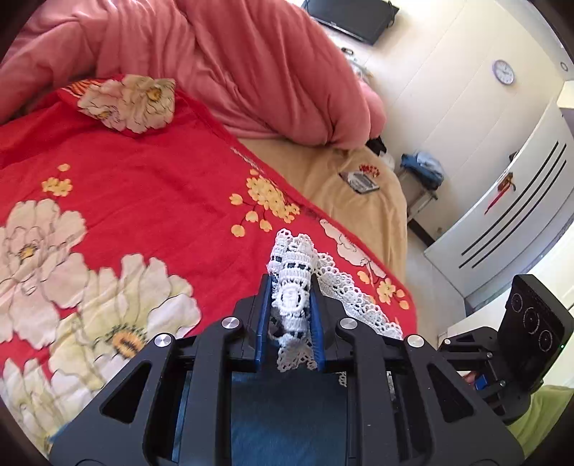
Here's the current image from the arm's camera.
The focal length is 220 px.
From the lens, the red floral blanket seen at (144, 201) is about 20.7 centimeters away.
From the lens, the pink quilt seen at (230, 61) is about 31.5 centimeters away.
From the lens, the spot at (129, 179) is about 21.1 centimeters away.
